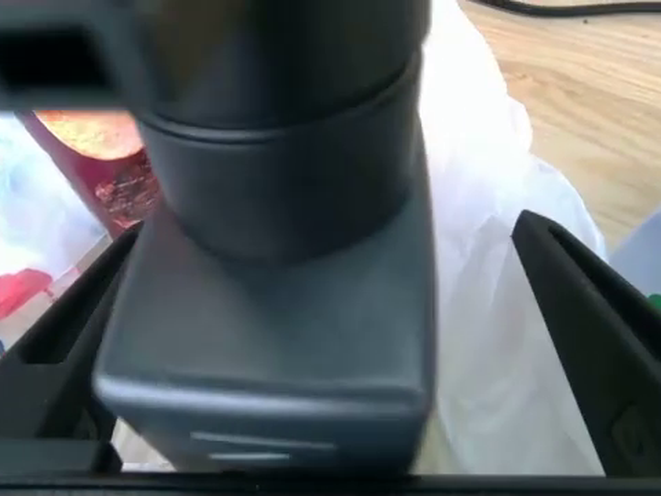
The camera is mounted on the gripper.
Q: Which is the more distant of the can @ (x=97, y=164) and the point at (x=595, y=290)? Use a full sentence.
A: Ranking the can @ (x=97, y=164) and the point at (x=595, y=290) by depth, the farther comes out as the can @ (x=97, y=164).
Q: Which one is more in the foreground, the point at (x=609, y=345) or the point at (x=91, y=143)? Use a full sentence.
A: Looking at the point at (x=609, y=345) and the point at (x=91, y=143), what sits nearer the lens is the point at (x=609, y=345).
Q: Distance of the point at (x=73, y=387) from the lens in m? Use a full sentence.
A: Seen from the camera, the point at (x=73, y=387) lies at a depth of 0.070 meters.
Q: Work out how much farther the point at (x=657, y=189) lies from the camera than the point at (x=579, y=262) does. Report lengths in m. Use a full sentence.
A: With the point at (x=579, y=262) set to zero depth, the point at (x=657, y=189) sits at 0.073 meters.
Q: How far from the camera would you say the point at (x=632, y=353) is in m? Use a full sentence.
A: The distance from the camera to the point at (x=632, y=353) comes out to 0.077 meters.
Q: In the actual world, the can @ (x=97, y=164) is how far from the point at (x=632, y=353) in m? Use a full sentence.
A: The vector from the can @ (x=97, y=164) to the point at (x=632, y=353) has a length of 0.131 meters.
Q: Let me check the distance from the point at (x=609, y=345) to the point at (x=595, y=290). Report lengths in m. Reply in plain English.
A: Straight-line distance, the point at (x=609, y=345) to the point at (x=595, y=290): 0.013 meters.
Q: What is the true 3D distance from the point at (x=657, y=189) to the point at (x=91, y=143) in m? Use a full sentence.
A: The distance from the point at (x=657, y=189) to the point at (x=91, y=143) is 0.196 meters.
